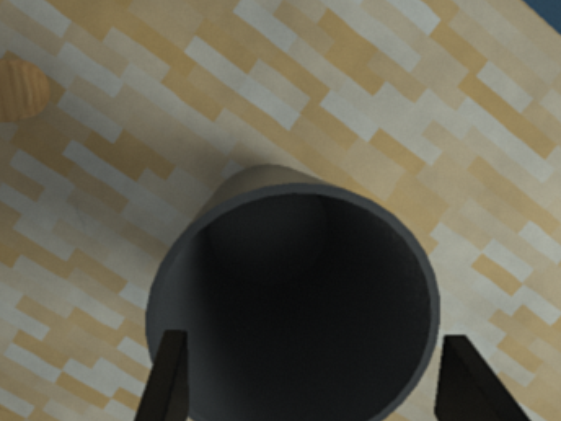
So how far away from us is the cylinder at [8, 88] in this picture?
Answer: 21.3 centimeters
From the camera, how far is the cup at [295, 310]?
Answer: 24.6 centimeters
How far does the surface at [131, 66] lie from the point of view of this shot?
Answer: 24.0 centimeters
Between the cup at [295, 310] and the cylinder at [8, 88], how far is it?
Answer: 15.5 centimeters
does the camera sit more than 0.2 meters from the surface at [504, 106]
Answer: yes
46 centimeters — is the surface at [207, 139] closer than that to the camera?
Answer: yes
